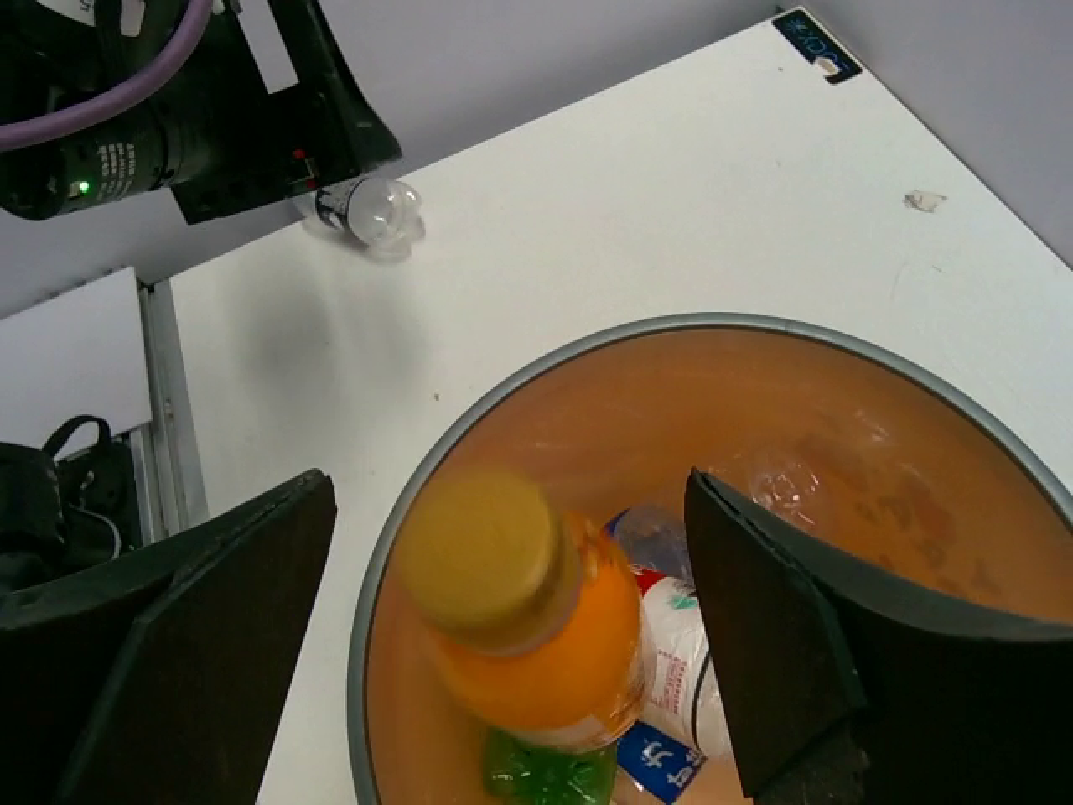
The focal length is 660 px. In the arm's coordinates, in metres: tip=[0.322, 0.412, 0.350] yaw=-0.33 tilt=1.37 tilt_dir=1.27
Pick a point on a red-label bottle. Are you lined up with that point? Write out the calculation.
Red-label bottle: pixel (694, 671)
Spot straight below the gripper: (598, 664)
Error right in the picture ≈ 0.049 m
Error up in the picture ≈ -0.025 m
Picture right, in the arm's axes = (cos(yaw), sin(yaw)) = (cos(-0.33), sin(-0.33)) = (0.946, -0.324)
Picture up, in the arm's axes = (-sin(yaw), cos(yaw)) = (0.324, 0.946)
Move = error right × picture right + error up × picture up = 0.049 × (0.946, -0.324) + (-0.025) × (0.324, 0.946) = (0.038, -0.040) m
New position = tip + move = (0.322, 0.412) + (0.038, -0.040) = (0.360, 0.372) m
Length of the move = √(0.038² + (-0.040)²) = 0.055 m
Lined up (within 0.02 m)? 0.055 ≥ 0.02, so no
